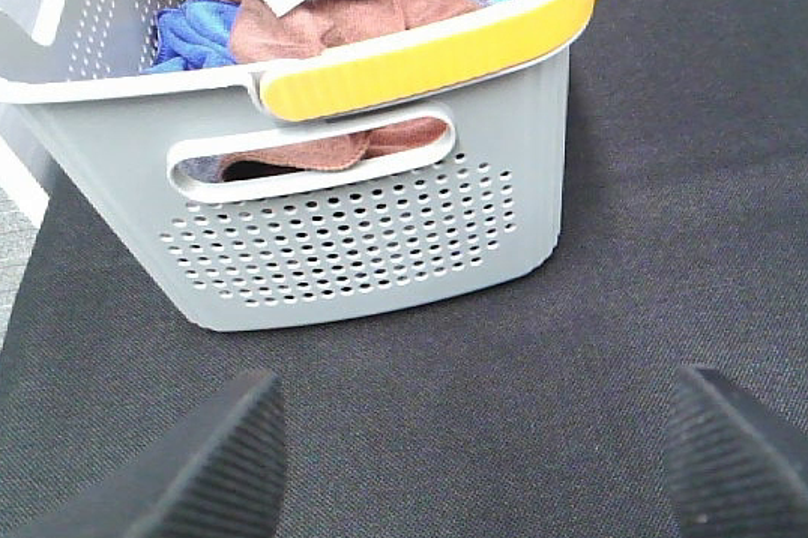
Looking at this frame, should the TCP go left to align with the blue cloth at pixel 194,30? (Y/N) Y
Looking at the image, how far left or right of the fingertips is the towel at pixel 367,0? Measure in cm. Roughly 6.0 cm to the left.
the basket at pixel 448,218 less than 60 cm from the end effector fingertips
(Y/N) Y
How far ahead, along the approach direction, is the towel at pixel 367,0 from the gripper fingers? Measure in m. Around 0.375 m to go.
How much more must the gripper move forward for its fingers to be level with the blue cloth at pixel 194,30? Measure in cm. Estimated 40.0 cm.
